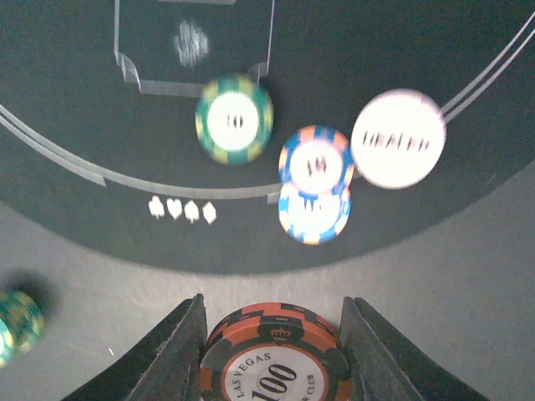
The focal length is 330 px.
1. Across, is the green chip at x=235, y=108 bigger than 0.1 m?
no
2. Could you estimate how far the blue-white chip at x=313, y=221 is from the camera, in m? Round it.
Maybe 0.18 m.
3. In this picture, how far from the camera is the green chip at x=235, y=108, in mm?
Approximately 168 mm.
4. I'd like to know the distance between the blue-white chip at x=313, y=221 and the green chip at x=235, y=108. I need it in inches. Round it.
approx 3 in
